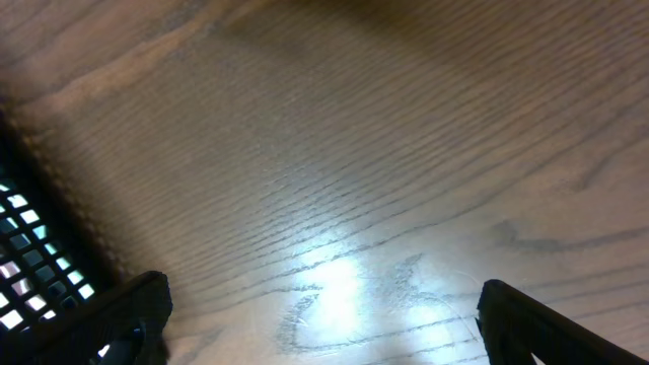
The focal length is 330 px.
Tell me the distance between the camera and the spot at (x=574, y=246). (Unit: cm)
Around 20 cm

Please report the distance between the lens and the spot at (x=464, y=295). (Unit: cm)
Around 22 cm

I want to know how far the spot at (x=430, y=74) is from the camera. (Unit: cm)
Around 19 cm

